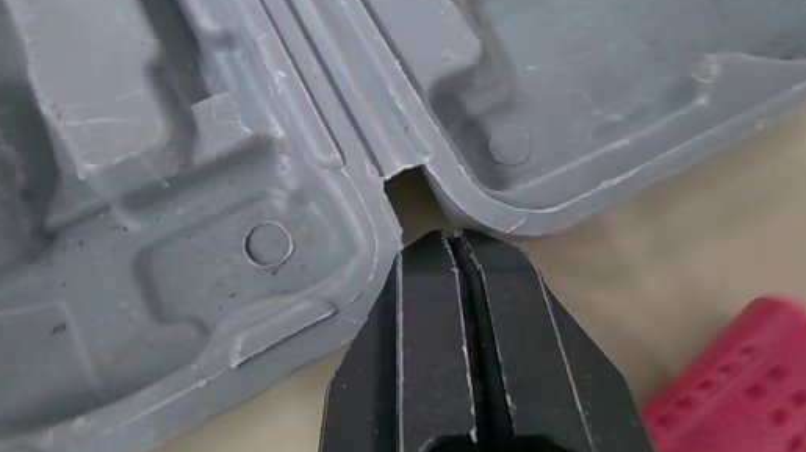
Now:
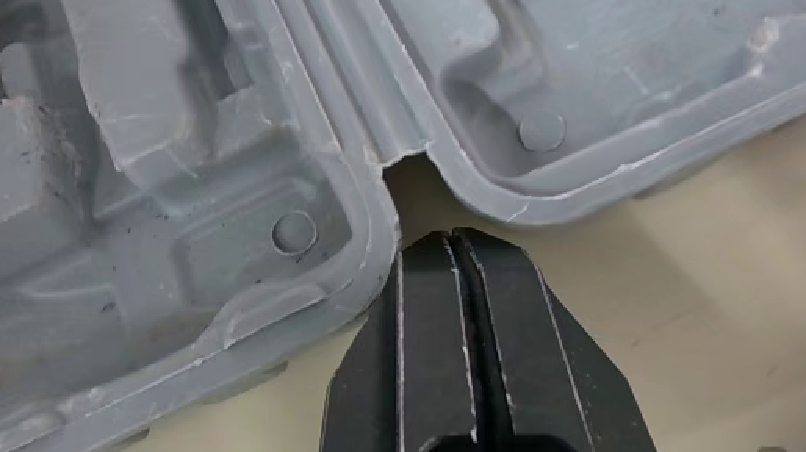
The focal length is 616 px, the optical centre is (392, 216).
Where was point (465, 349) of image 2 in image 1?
on the gripper
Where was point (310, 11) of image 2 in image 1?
moved
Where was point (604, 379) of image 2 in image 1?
on the gripper
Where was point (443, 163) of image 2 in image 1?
moved
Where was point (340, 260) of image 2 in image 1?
moved
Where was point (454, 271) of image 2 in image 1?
on the gripper
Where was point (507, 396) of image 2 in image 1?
on the gripper
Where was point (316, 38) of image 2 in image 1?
moved
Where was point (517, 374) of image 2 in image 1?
on the gripper
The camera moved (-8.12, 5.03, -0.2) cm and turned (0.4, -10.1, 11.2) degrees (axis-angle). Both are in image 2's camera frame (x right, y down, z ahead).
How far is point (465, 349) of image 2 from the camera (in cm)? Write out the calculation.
In image 1: it moves with the camera, so can't triangulate
Depth ≈ 6.6 cm
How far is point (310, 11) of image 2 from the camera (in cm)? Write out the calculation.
In image 1: it moved, so can't triangulate
Depth ≈ 11.2 cm
